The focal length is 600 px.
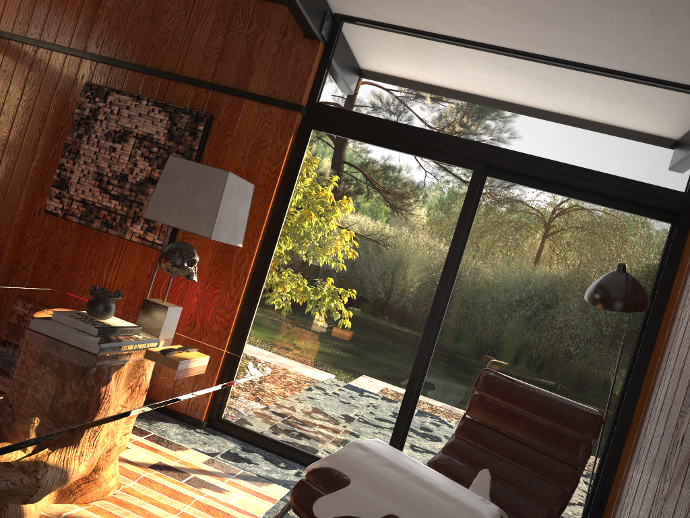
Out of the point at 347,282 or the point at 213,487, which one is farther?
the point at 347,282

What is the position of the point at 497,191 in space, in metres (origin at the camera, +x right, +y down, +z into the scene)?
(0.85, -0.38, 3.34)

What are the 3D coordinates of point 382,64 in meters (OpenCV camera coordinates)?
(0.22, -1.14, 3.50)

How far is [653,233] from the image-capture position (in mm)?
3140

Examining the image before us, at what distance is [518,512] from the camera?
7.73ft

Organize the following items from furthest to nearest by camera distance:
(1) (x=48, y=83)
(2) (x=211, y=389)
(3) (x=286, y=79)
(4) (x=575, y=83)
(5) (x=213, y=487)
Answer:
(1) (x=48, y=83)
(3) (x=286, y=79)
(4) (x=575, y=83)
(5) (x=213, y=487)
(2) (x=211, y=389)

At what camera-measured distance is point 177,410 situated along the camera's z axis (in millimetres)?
3518

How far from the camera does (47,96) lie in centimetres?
390

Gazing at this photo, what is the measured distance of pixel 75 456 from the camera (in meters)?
2.06

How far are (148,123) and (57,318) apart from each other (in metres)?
1.92

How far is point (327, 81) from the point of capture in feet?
11.7

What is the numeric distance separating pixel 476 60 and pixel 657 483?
7.57 feet

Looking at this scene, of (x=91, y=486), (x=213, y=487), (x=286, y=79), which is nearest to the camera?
(x=91, y=486)

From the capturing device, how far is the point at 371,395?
335 cm

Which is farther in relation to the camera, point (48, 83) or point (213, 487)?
point (48, 83)

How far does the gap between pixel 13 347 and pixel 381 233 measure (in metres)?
2.09

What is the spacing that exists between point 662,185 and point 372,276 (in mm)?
1601

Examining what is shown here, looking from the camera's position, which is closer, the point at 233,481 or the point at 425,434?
the point at 233,481

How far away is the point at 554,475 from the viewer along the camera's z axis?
2458mm

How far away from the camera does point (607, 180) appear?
3153 mm

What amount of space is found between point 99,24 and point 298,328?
7.73 feet

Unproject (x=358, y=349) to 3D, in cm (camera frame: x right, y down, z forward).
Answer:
(7, 51, 339)

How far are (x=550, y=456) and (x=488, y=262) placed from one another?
114 cm
